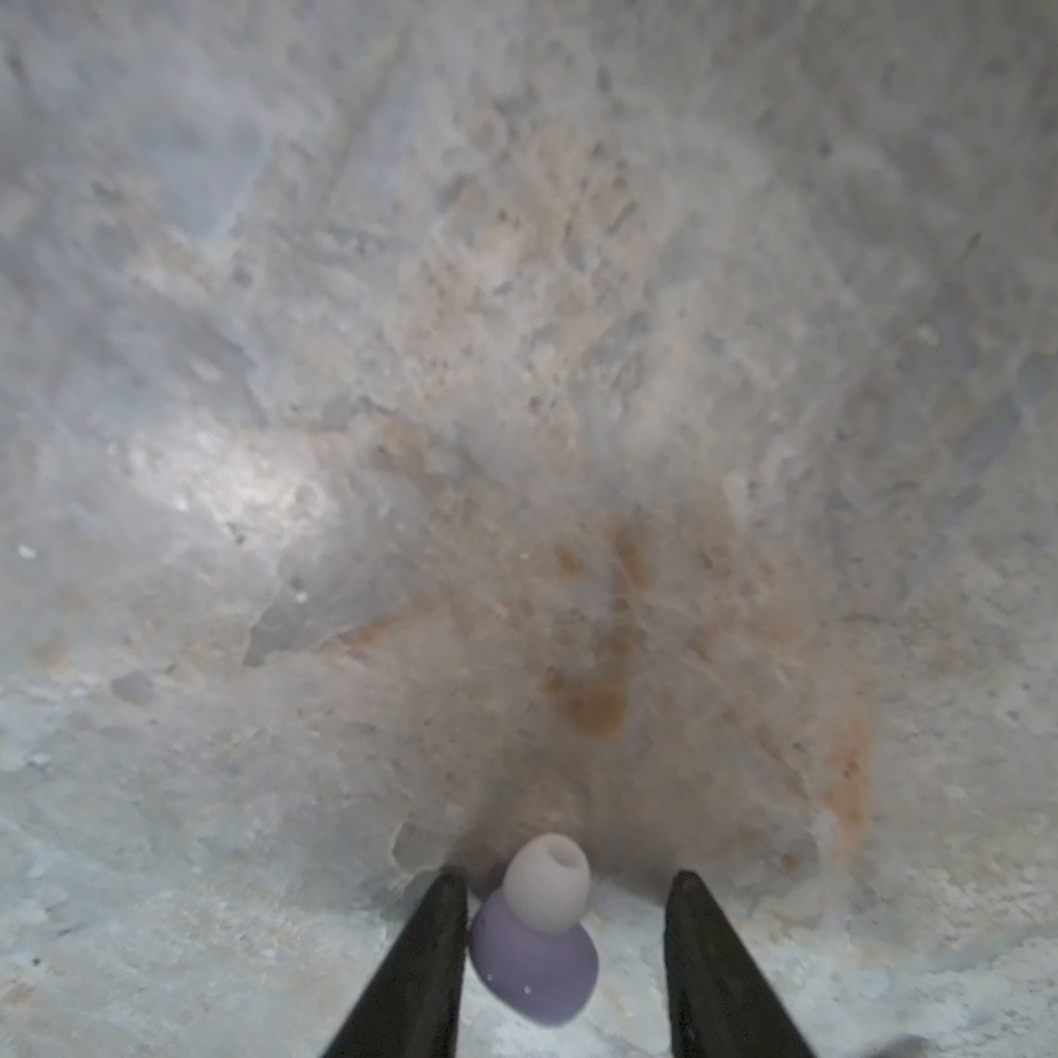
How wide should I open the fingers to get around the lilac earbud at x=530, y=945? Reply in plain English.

The true width of the lilac earbud at x=530, y=945 is 2.0 centimetres.

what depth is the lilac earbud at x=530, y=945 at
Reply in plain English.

The camera is separated from the lilac earbud at x=530, y=945 by 8.9 centimetres.

